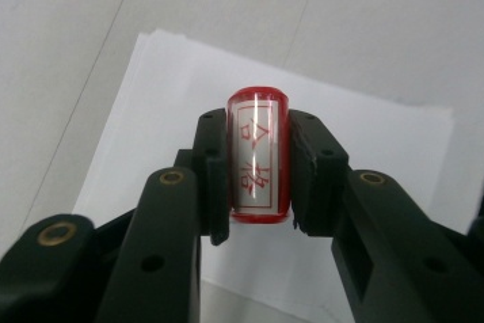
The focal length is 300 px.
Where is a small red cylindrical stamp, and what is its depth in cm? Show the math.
Pixel: (258, 128)
Endpoints: (257, 87), (260, 223)
Size in pixels = sqrt((260 - 257)^2 + (223 - 87)^2) = 136 px
Actual size ≈ 4.8 cm
Depth = focal length * actual size / size in pixels = 300 * 4.8 / 136 = 10.6 cm
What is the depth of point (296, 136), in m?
0.100
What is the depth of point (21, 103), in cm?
14.9
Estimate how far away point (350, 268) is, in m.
0.076
